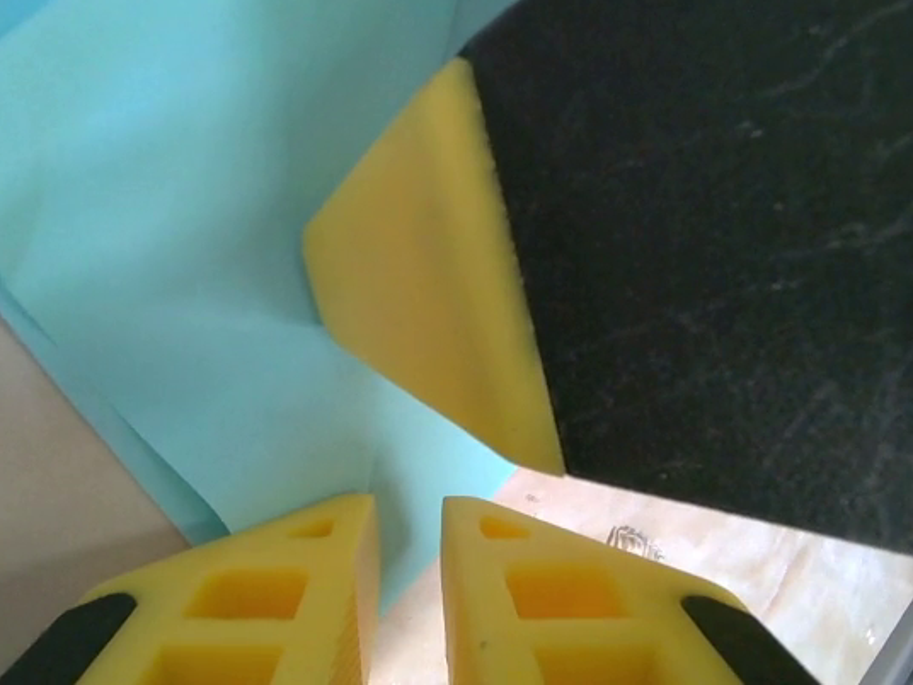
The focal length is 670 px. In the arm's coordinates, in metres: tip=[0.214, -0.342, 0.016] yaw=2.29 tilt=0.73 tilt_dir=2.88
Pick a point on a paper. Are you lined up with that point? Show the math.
Paper: pixel (130, 164)
Spot straight below the gripper: (386, 514)
Gap right in the picture ~ -0.034 m
Gap up in the picture ~ 0.049 m
Picture right, in the arm's axes = (cos(yaw), sin(yaw)) = (cos(2.29), sin(2.29)) = (-0.659, 0.752)
Picture up, in the arm's axes = (-sin(yaw), cos(yaw)) = (-0.752, -0.659)
Move = gap right * picture right + gap up * picture up = -0.034 * (-0.659, 0.752) + 0.049 * (-0.752, -0.659) = (-0.014, -0.058) m
Goal = tip + move = (0.214, -0.342) + (-0.014, -0.058) = (0.200, -0.400) m
Length of the move = sqrt((-0.014)**2 + (-0.058)**2) = 0.060 m
Lined up (within 0.02 m)? 0.060 >= 0.02, so no
